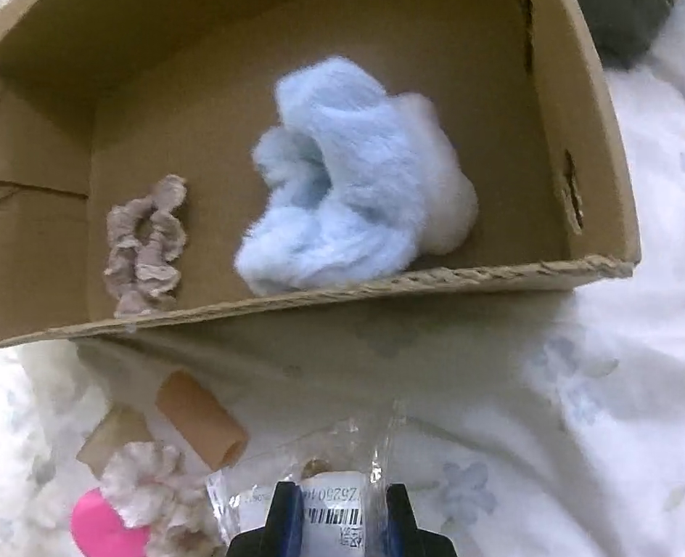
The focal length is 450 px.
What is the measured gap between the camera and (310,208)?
167 millimetres

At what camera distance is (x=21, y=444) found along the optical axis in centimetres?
25.2

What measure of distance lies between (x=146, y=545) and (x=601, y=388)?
19.4 centimetres

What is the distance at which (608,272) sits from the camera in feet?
0.234

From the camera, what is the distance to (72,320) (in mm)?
250

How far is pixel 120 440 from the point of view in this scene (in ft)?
0.674

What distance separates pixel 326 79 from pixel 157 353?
0.154m

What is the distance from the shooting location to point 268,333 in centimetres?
18.3

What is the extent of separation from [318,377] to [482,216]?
89 millimetres

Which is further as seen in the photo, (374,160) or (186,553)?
(186,553)

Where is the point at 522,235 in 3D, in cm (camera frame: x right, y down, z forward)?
(6.7, -1.9, 16.0)

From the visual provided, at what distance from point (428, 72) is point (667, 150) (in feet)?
0.366

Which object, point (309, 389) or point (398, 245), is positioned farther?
point (309, 389)

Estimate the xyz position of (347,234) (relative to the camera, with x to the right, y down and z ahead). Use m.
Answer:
(0.002, -0.015, 0.148)

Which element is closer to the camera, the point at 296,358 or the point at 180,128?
the point at 296,358

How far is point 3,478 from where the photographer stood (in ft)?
0.821

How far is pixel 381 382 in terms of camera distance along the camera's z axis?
0.517ft
